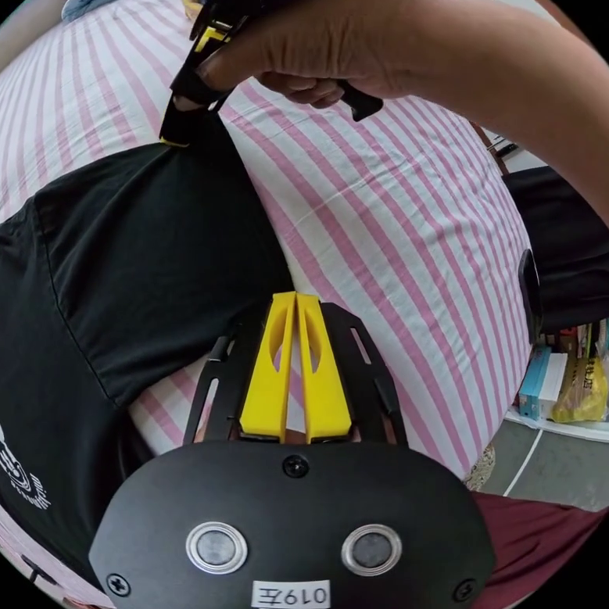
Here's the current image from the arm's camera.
Measured from the camera, the surface at (x=194, y=195) is 6.9 inches away.
The distance between the lens and the surface at (x=119, y=446) is 5.6 inches.
The actual distance between the surface at (x=279, y=161) and the surface at (x=194, y=195) is close to 3.9 inches.
In terms of distance to the camera, between the surface at (x=159, y=196) and the surface at (x=393, y=327) the larger belongs to the surface at (x=393, y=327).
From the look of it, the surface at (x=121, y=351) is 5.9 inches from the camera.
From the viewpoint of this photo, the surface at (x=207, y=319) is 7.1 inches away.
The surface at (x=279, y=161) appears at a camera distance of 8.3 inches.
